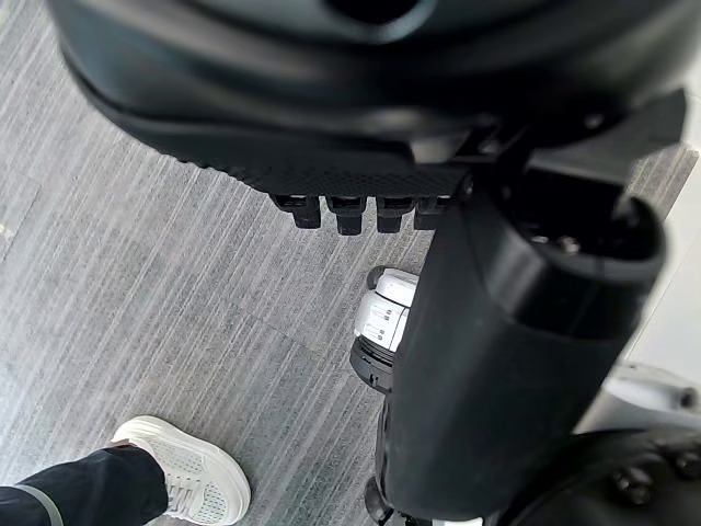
What's the depth of the spot at pixel (627, 421) in this frame? In millimeters, please. Answer in a sentence.
Answer: Seen from the camera, the spot at pixel (627, 421) lies at a depth of 110mm.
What's the depth of the spot at pixel (337, 427) in this frame? In millimeters, please. Answer in a sentence.
Answer: Seen from the camera, the spot at pixel (337, 427) lies at a depth of 594mm.
What's the depth of the spot at pixel (424, 285) in this frame? In millimeters, please. Answer in a sentence.
Answer: Seen from the camera, the spot at pixel (424, 285) lies at a depth of 72mm.
